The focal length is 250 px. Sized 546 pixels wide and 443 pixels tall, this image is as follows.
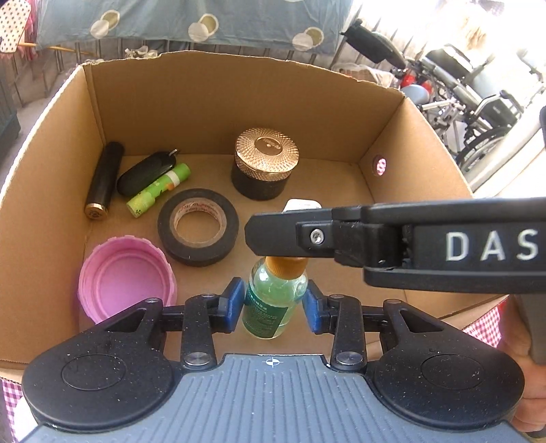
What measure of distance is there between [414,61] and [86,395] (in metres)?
1.483

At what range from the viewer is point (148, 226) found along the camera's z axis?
0.193 metres

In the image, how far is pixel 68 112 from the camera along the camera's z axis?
4.74 inches

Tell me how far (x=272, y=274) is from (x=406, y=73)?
1396 millimetres

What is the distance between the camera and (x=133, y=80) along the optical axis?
159mm

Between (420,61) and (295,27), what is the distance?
26.94 inches

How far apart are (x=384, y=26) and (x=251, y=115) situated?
5.120 feet

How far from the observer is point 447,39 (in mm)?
1078

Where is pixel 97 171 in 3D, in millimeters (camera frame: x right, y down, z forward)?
(-158, -47, 186)

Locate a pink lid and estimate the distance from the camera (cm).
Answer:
(126, 276), 16.5 cm

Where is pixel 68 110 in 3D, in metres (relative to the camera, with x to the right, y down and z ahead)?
(-0.141, -0.078, 0.120)

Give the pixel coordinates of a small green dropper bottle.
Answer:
(273, 300)

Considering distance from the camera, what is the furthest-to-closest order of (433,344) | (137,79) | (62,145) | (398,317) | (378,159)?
(378,159) → (137,79) → (62,145) → (398,317) → (433,344)

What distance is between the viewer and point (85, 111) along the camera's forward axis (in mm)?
146

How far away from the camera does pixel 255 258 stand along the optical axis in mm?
207

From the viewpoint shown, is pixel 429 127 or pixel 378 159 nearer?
pixel 429 127

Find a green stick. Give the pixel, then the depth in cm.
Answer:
[158,189], 20.0 cm

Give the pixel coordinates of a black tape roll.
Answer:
(198, 226)

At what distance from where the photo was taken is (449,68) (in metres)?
0.978

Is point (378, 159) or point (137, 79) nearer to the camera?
point (137, 79)

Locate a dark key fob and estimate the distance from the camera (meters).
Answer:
[147,172], 0.205 meters

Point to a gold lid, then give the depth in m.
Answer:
(266, 163), 0.205 m

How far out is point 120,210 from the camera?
19.3cm
